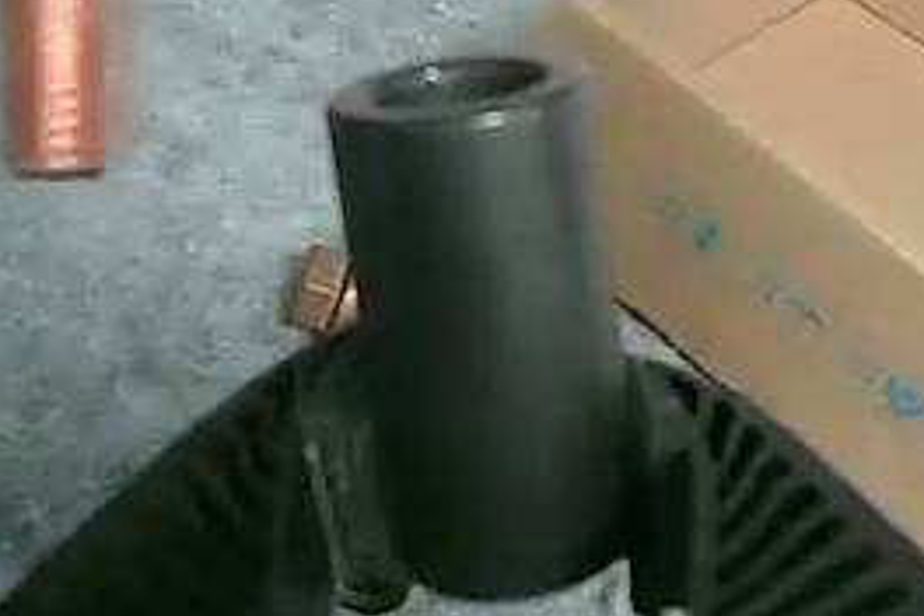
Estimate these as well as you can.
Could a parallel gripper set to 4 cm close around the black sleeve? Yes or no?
yes
